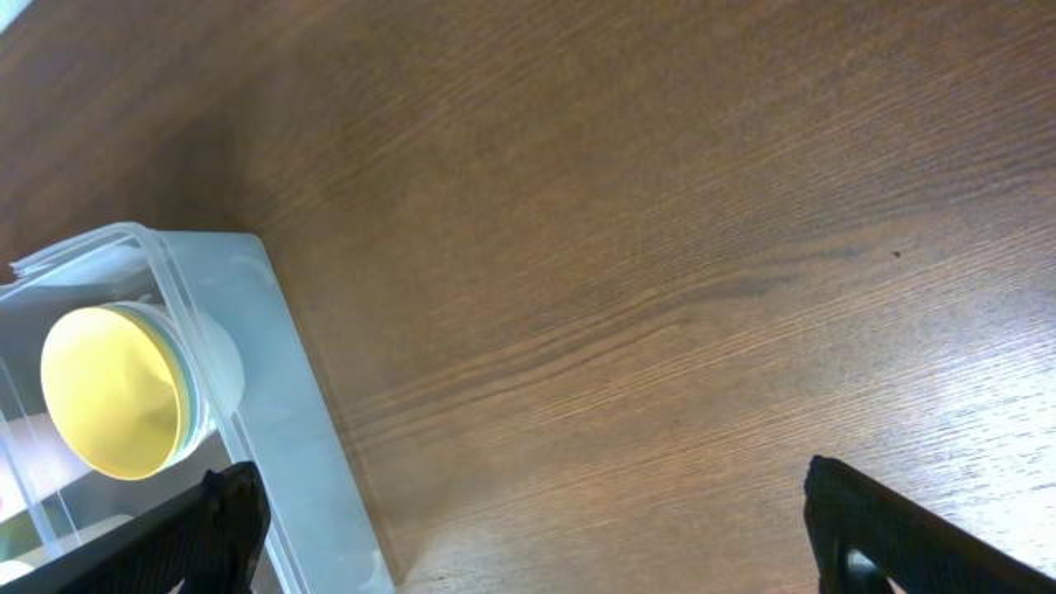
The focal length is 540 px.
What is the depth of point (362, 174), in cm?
35.5
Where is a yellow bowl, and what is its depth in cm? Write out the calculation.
Pixel: (111, 377)
Edge pixels: (74, 310), (155, 472)
Size in pixels = sqrt((155 - 74)**2 + (472 - 310)**2) = 181 px
Physical size ~ 11.9 cm
Distance from the camera = focal length * physical size / size in pixels = 540 * 11.9 / 181 = 35.5 cm
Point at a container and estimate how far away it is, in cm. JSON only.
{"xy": [192, 279], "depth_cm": 30.9}
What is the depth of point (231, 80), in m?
0.373
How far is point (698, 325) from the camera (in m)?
0.310
